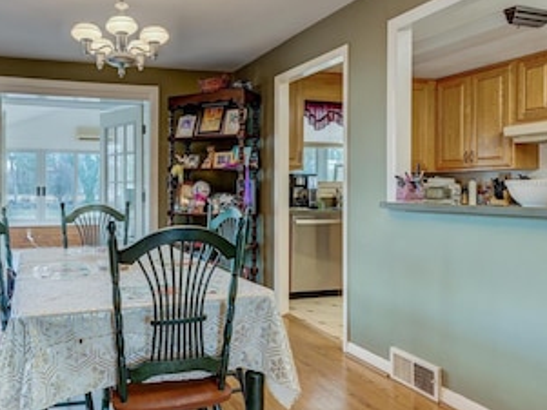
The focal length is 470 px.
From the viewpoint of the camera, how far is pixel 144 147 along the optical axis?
4831 mm

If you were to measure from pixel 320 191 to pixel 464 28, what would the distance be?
2.30m

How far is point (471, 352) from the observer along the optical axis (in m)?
2.71

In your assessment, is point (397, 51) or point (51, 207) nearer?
point (397, 51)

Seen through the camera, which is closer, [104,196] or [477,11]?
[477,11]

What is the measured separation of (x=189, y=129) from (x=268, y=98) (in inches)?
31.4

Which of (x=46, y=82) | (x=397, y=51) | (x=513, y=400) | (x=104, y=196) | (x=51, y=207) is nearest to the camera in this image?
(x=513, y=400)

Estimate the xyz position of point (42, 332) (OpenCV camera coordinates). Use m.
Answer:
(-0.75, 0.42, 1.41)

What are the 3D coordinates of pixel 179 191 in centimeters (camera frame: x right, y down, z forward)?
(-99, -14, 468)

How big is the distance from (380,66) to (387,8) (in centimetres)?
35

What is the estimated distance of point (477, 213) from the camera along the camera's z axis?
2.65 metres

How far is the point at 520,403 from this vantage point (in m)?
2.48

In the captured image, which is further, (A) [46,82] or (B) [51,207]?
(B) [51,207]

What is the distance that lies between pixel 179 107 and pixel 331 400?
3.03 meters

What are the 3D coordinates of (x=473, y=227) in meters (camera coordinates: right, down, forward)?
(0.97, 0.11, 2.70)

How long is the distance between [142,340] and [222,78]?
346cm

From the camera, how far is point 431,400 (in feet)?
9.38

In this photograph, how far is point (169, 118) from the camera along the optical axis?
15.7ft

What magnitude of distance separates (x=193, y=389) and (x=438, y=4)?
240cm

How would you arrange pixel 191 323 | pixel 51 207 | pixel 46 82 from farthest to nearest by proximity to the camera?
1. pixel 51 207
2. pixel 46 82
3. pixel 191 323

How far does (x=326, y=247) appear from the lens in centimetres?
522

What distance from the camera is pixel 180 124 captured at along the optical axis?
4.56 metres

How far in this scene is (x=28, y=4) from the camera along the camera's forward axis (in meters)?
2.98
